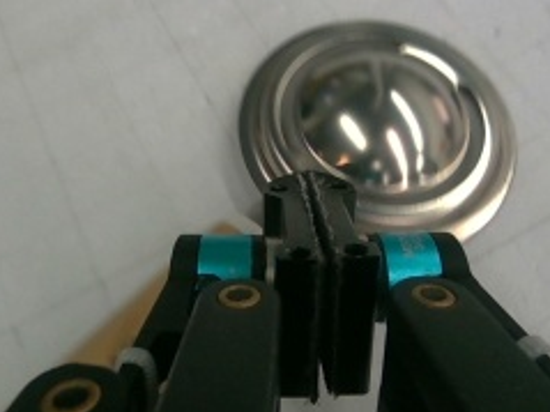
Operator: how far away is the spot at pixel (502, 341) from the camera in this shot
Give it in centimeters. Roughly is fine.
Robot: 6 cm
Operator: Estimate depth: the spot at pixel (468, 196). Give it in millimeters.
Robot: 130 mm
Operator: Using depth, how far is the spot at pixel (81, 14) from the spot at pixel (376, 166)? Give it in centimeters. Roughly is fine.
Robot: 11 cm
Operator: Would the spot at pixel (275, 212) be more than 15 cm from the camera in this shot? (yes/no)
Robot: no
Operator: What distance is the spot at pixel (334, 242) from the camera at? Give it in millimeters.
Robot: 81 mm
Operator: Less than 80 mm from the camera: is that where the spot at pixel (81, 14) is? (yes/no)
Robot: no
